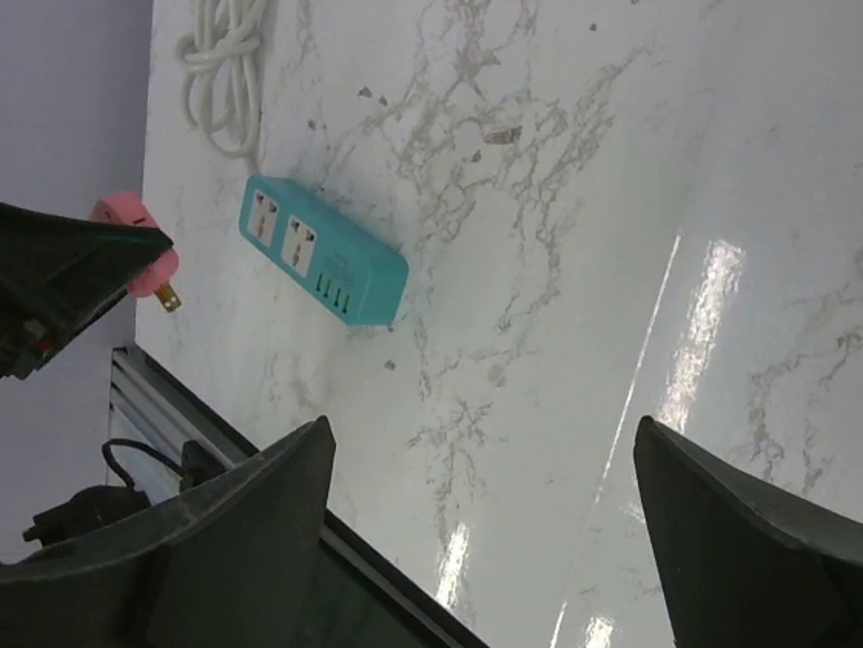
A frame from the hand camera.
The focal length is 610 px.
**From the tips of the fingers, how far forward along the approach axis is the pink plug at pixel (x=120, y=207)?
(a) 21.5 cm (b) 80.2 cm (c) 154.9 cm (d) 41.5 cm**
(a)

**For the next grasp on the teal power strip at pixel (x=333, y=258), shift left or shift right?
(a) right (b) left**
(b)

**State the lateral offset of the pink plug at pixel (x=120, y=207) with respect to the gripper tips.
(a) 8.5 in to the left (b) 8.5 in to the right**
(a)

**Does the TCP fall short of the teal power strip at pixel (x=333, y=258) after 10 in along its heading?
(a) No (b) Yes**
(a)

